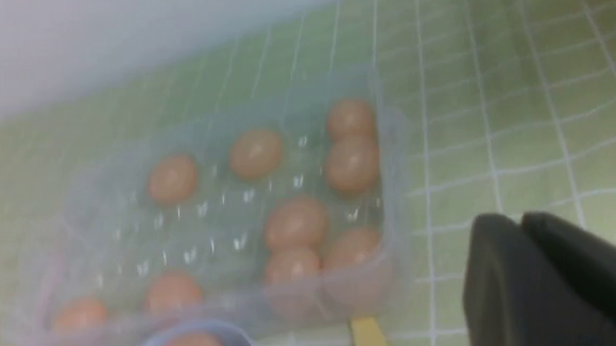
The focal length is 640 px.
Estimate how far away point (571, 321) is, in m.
0.07
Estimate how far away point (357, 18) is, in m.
0.71
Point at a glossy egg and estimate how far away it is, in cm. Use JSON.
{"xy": [353, 161], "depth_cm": 48.1}
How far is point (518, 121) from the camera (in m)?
0.47
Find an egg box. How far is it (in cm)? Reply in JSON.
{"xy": [112, 241], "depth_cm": 62.8}
